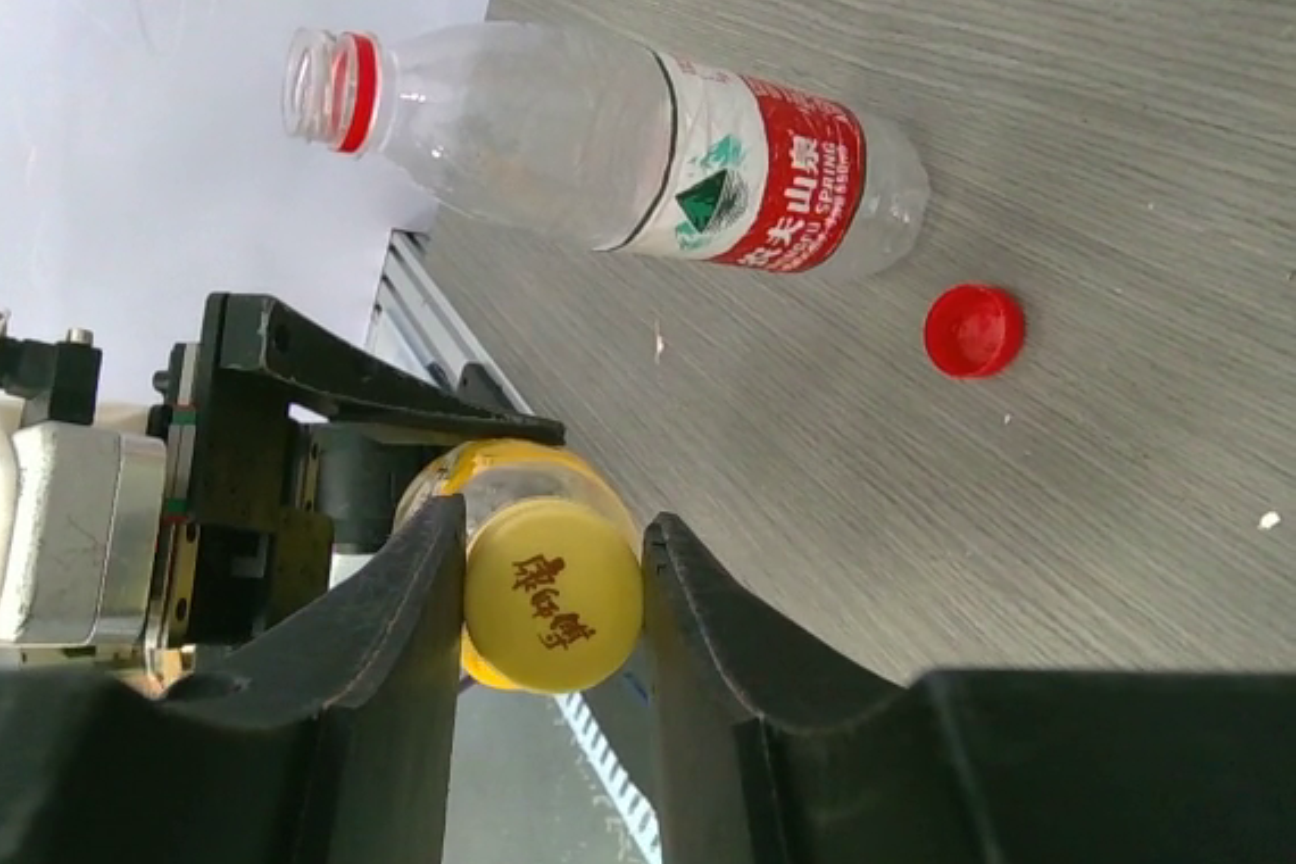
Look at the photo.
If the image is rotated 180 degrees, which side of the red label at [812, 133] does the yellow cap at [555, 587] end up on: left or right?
right
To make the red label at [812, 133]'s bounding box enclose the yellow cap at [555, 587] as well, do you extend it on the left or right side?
left
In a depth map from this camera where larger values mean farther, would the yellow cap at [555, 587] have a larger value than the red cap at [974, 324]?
no
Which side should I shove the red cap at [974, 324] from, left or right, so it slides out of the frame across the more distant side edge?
right
